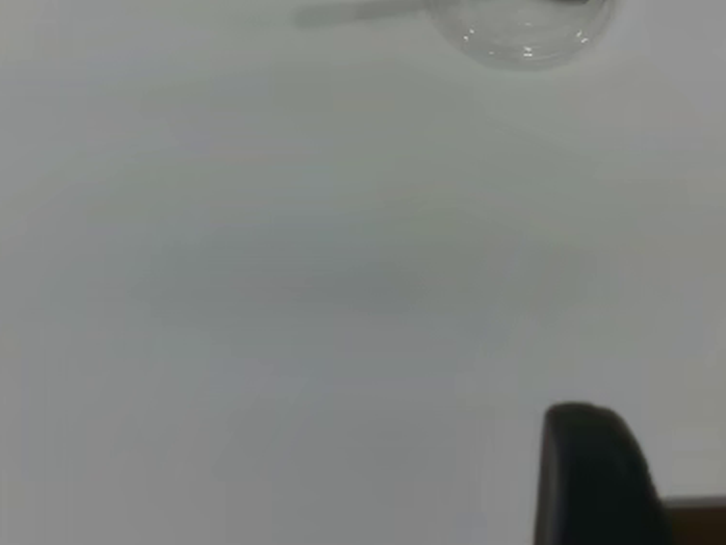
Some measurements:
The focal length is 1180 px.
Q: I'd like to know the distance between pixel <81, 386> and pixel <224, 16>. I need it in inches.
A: 7.3 inches
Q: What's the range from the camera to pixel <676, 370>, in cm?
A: 48.3 centimeters
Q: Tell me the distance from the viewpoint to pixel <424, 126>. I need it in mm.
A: 526 millimeters
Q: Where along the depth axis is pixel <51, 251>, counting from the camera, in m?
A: 0.505 meters
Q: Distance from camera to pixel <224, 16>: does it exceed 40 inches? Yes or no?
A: no
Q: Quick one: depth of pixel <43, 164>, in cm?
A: 52.0 centimeters
